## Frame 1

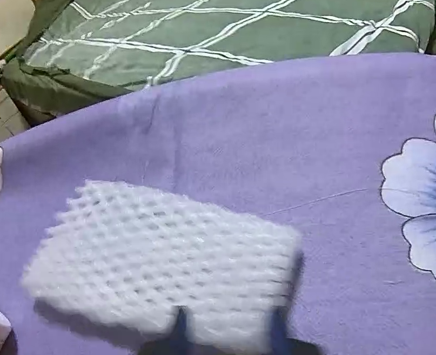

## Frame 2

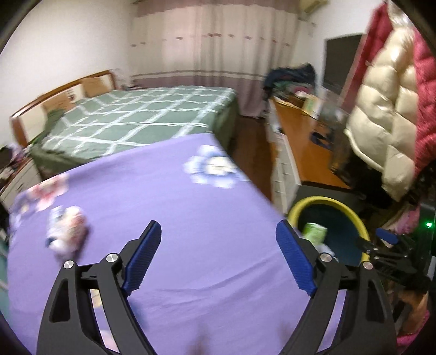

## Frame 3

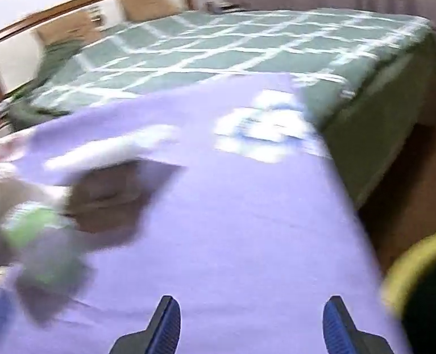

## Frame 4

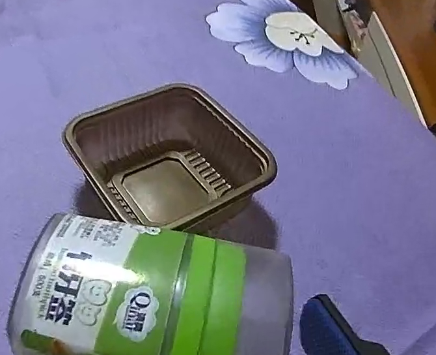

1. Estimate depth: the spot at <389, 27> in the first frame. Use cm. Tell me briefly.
Roughly 62.0 cm.
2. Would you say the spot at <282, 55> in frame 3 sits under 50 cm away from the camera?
no
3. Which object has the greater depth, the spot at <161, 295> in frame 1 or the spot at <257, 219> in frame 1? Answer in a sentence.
The farther one is the spot at <257, 219> in frame 1.
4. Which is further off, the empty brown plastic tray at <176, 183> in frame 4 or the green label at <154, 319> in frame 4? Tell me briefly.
Farther: the empty brown plastic tray
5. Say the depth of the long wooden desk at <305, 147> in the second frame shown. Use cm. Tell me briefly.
82.8 cm from the camera.
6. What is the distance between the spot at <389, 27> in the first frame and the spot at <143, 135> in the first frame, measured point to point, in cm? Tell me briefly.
Just about 66.2 cm.
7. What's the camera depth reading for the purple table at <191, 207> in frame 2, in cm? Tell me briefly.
Close to 27.8 cm.
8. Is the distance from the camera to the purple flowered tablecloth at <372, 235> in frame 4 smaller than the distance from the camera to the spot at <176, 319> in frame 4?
no
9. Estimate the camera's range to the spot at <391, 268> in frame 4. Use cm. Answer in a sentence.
It's about 16.9 cm away.
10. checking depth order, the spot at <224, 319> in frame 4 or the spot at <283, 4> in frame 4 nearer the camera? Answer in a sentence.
The spot at <224, 319> in frame 4 is closer.
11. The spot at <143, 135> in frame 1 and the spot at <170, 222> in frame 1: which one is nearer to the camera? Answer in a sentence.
The spot at <170, 222> in frame 1 is in front.
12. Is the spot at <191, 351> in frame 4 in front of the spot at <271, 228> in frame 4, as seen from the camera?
yes
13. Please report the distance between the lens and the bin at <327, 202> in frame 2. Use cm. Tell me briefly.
Depth: 36.0 cm.
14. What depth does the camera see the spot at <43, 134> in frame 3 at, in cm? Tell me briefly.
Somewhere near 48.7 cm.
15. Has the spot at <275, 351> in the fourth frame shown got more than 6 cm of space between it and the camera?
yes
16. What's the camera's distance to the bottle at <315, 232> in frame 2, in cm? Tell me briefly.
Roughly 33.3 cm from the viewpoint.
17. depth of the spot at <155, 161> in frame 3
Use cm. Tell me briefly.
Estimated at 35.6 cm.
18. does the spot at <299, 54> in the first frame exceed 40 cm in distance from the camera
yes
